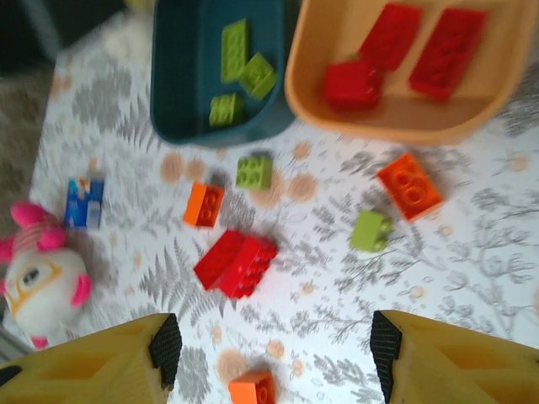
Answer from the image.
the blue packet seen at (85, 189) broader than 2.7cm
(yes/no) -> Yes
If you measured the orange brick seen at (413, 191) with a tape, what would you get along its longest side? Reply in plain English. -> Taking its longest dimension, the orange brick seen at (413, 191) measures about 4.8cm.
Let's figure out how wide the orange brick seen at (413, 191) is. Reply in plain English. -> The span of the orange brick seen at (413, 191) from edge to edge is 3.1cm.
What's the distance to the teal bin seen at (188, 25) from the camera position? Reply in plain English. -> By my estimate, the teal bin seen at (188, 25) is 39.3cm from the camera.
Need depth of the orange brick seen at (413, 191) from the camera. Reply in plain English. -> The orange brick seen at (413, 191) lies at roughly 25.9cm from the camera.
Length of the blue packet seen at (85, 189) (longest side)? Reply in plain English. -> Along its longest axis, the blue packet seen at (85, 189) measures 7.6cm.
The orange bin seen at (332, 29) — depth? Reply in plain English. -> From where the picture was taken, the orange bin seen at (332, 29) is about 30.6cm away.
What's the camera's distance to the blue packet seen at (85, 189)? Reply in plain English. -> Along the camera's viewing axis, the blue packet seen at (85, 189) is 46.8cm out.
